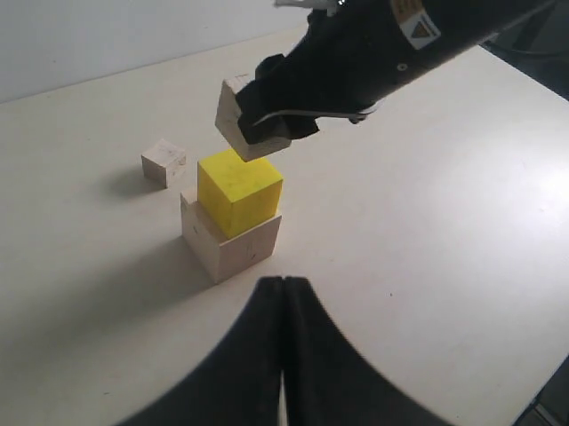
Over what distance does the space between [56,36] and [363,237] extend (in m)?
0.502

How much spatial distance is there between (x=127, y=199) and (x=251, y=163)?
20.5cm

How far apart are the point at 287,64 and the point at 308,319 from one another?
0.226 meters

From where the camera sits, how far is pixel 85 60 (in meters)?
0.664

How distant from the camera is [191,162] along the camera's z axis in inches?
23.81

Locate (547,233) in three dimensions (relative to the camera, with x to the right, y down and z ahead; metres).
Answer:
(0.364, 0.056, 0.609)

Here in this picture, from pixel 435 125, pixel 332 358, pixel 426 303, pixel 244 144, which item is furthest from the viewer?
pixel 435 125

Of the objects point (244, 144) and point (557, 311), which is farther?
point (557, 311)

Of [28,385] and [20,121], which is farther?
[20,121]

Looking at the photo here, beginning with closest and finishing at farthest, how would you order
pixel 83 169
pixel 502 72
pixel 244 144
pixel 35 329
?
pixel 244 144, pixel 35 329, pixel 83 169, pixel 502 72

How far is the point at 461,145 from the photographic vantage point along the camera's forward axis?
712 mm

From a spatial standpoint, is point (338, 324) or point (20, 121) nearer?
point (338, 324)

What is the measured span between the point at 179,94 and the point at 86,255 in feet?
1.024

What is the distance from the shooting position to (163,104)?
0.678 meters

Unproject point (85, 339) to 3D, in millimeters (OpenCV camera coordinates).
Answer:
(-192, 142, 430)

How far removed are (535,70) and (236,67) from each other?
1707 millimetres

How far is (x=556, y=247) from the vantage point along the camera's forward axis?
59.5cm

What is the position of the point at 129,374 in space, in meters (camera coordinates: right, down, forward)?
(-0.144, 0.171, 0.414)

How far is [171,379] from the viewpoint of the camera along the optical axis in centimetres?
41.6

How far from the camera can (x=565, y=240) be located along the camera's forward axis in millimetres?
605

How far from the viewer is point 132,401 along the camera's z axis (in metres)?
0.400

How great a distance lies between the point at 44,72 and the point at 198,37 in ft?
0.828

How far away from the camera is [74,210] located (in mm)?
525
